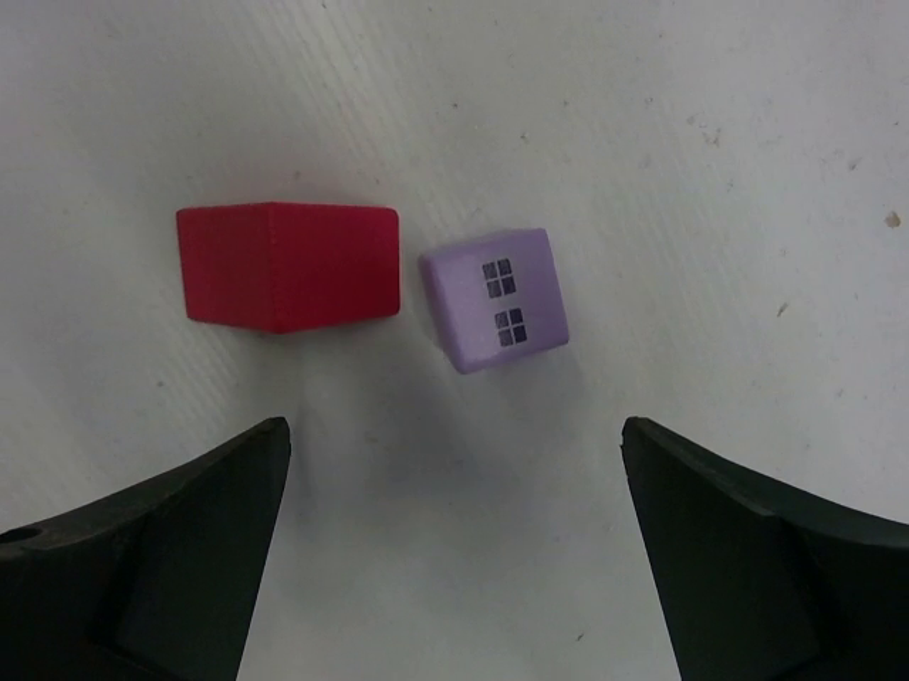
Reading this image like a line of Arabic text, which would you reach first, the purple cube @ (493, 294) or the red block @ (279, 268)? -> The purple cube
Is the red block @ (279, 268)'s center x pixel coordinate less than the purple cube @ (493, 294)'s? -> Yes
